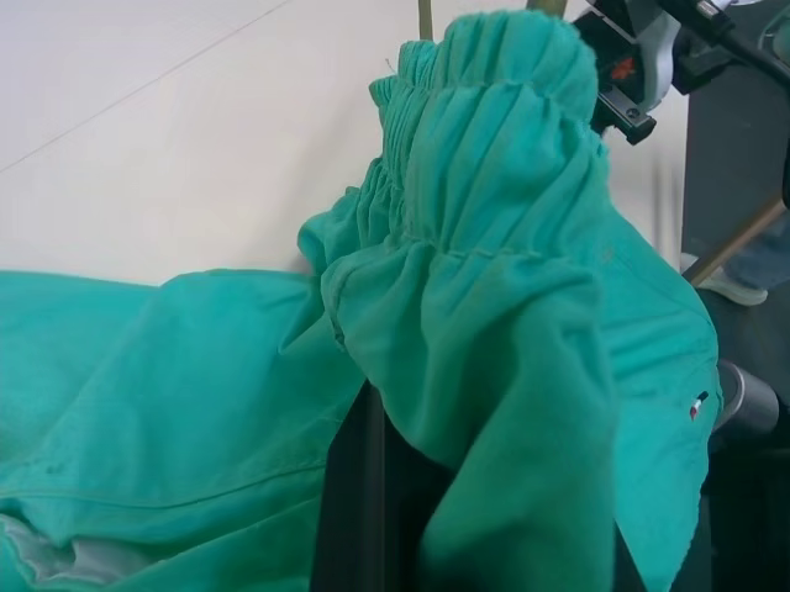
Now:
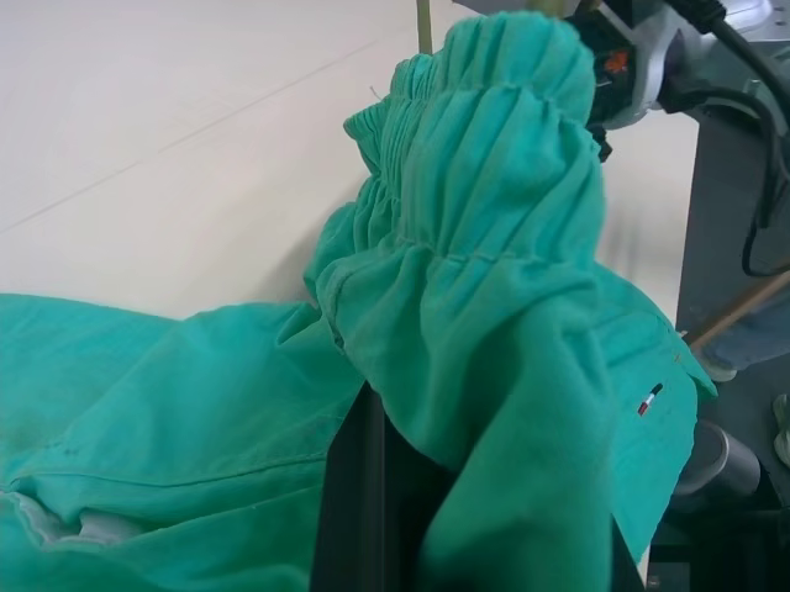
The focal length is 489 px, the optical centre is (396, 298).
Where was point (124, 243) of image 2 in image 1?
[58, 226]
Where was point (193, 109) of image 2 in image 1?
[127, 70]
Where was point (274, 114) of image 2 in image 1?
[219, 67]
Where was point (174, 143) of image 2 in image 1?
[108, 110]
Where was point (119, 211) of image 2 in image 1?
[50, 191]
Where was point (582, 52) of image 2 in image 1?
on the gripper
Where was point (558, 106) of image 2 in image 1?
on the gripper
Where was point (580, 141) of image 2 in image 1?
on the gripper
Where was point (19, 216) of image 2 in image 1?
out of view
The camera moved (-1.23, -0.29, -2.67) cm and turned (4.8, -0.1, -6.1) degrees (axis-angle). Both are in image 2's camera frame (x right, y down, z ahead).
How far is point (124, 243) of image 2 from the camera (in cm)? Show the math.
Same point in image 1: (58, 226)
Lens distortion: small
With the camera's turn undone = (58, 226) rotated by (-4.8, 0.1, 6.1) degrees = (70, 233)
Parallax in x = 70 - 124 = -54 px
Pixels from centre = 70 - 396 = -326 px
Depth = (focal length × move right - pixels from centre × move ahead) / parallax = (489 × (-1.23) - (-326) × (-2.67)) / (-54) = (-601.47 - 870.42) / (-54) = -1471.89 / (-54) = 27.3 cm
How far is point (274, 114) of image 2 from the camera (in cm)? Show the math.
Same point in image 1: (219, 67)
Lens distortion: small
With the camera's turn undone = (219, 67) rotated by (-4.8, 0.1, 6.1) degrees = (249, 99)
Parallax in x = 249 - 274 = -25 px
Pixels from centre = 249 - 396 = -147 px
Depth = (focal length × move right - pixels from centre × move ahead) / parallax = (489 × (-1.23) - (-147) × (-2.67)) / (-25) = (-601.47 - 392.49) / (-25) = -993.96 / (-25) = 39.8 cm
